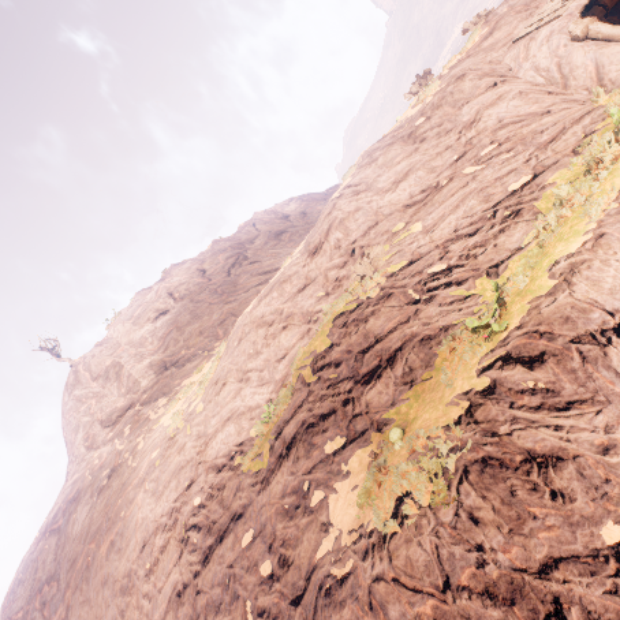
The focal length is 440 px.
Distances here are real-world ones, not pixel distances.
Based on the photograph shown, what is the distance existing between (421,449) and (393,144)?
39.1 ft

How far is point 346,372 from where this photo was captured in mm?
9196

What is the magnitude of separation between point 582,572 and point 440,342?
13.7ft

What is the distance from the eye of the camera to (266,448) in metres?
10.4

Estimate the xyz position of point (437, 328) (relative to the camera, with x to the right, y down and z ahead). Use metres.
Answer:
(2.41, 0.34, 8.02)

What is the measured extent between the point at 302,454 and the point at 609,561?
580 centimetres

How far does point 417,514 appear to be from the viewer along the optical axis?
5.26 meters

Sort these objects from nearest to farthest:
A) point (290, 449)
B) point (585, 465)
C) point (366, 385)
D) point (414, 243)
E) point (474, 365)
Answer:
point (585, 465) → point (474, 365) → point (366, 385) → point (290, 449) → point (414, 243)

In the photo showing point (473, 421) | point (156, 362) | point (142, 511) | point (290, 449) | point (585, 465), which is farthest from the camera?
point (156, 362)

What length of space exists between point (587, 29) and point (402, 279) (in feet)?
29.7

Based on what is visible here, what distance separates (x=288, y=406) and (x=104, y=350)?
1131 inches

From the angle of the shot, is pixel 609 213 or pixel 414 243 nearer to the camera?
pixel 609 213

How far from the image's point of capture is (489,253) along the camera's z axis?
331 inches

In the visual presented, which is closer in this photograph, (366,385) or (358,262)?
(366,385)

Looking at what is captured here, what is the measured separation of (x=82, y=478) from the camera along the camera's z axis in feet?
85.3

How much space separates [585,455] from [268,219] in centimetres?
4321

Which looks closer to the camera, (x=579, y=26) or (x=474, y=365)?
(x=474, y=365)

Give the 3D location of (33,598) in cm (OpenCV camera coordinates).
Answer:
(-1320, 1389, 2224)

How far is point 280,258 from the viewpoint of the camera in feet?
111

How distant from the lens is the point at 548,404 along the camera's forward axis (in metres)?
5.16

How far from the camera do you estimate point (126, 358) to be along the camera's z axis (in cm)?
3313

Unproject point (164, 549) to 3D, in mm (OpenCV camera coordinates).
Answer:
(-4096, 6834, 12906)

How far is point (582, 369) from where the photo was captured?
5.02m
